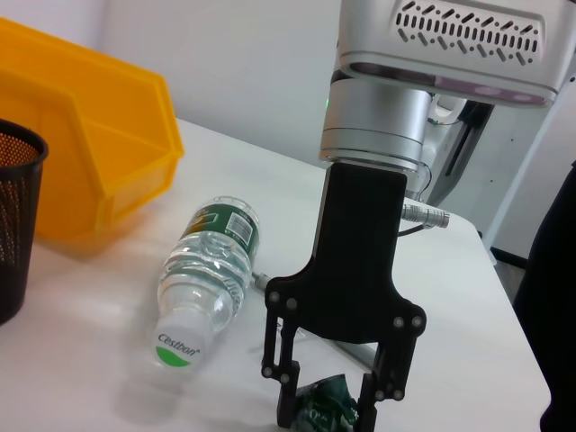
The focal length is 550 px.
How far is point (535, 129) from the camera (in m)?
1.883
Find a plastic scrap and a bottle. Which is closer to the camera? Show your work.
Plastic scrap: pixel (328, 408), depth ≈ 31.1 cm
Bottle: pixel (205, 274), depth ≈ 34.8 cm
Compare the depths: 31.1 < 34.8
Answer: plastic scrap
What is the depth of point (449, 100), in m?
1.770
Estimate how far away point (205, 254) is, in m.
0.365
